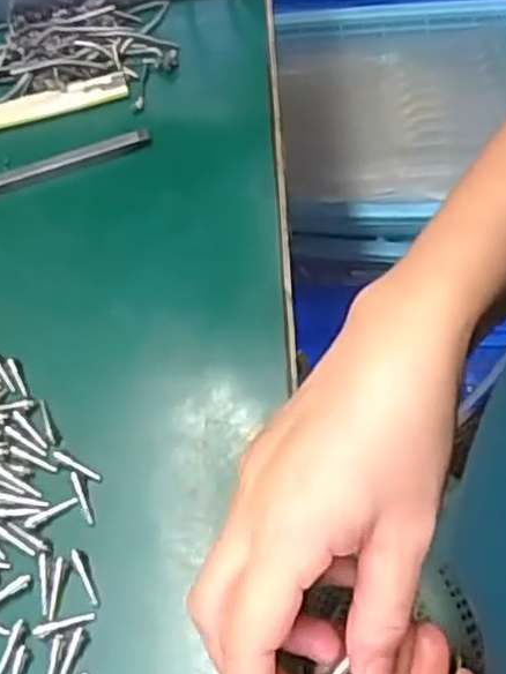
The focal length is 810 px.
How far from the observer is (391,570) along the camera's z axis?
0.271 meters

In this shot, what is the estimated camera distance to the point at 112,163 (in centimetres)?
45.4

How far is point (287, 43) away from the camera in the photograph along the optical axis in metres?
0.876

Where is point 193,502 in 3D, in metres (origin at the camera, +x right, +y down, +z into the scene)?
(-0.026, 0.071, 0.354)

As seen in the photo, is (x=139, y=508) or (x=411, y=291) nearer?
(x=411, y=291)

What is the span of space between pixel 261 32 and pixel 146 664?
392mm

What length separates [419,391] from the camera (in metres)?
0.276

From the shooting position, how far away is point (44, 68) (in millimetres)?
487

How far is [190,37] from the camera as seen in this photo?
51.0 centimetres

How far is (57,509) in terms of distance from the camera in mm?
356

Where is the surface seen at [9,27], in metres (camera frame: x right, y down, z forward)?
(-0.159, -0.203, 0.508)

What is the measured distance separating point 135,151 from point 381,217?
14.43 inches

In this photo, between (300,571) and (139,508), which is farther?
(139,508)

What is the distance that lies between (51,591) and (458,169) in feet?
1.985

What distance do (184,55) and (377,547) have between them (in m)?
0.344

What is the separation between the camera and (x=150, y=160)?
0.459 m

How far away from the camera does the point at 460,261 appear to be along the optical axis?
304 millimetres

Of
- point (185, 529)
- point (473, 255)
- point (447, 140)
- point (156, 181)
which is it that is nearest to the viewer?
point (473, 255)

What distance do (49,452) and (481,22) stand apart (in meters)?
0.708

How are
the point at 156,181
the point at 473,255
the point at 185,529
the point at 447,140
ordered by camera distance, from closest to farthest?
the point at 473,255 → the point at 185,529 → the point at 156,181 → the point at 447,140

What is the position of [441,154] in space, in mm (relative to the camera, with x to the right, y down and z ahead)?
(185, -181, 789)

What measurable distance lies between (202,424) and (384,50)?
2.064ft
